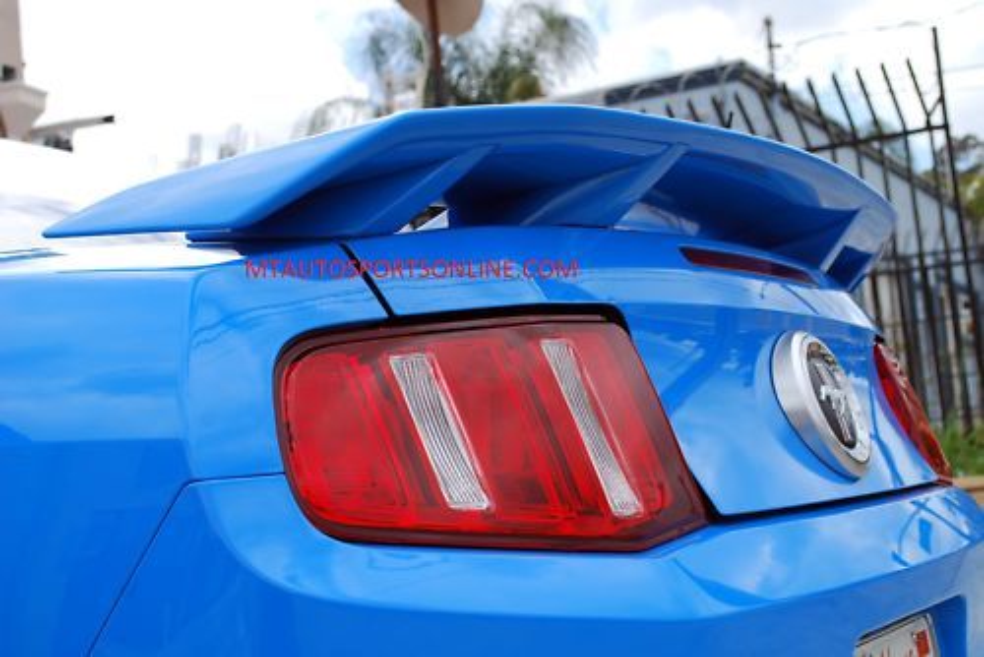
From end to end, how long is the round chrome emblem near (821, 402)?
Lengthwise, the round chrome emblem near (821, 402) comes in at around 0.16 m.
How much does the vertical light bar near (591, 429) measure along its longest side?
At its longest, the vertical light bar near (591, 429) measures roughly 0.17 m.
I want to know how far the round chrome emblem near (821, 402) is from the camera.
From the viewpoint of this photo, the round chrome emblem near (821, 402) is 1.61 m away.
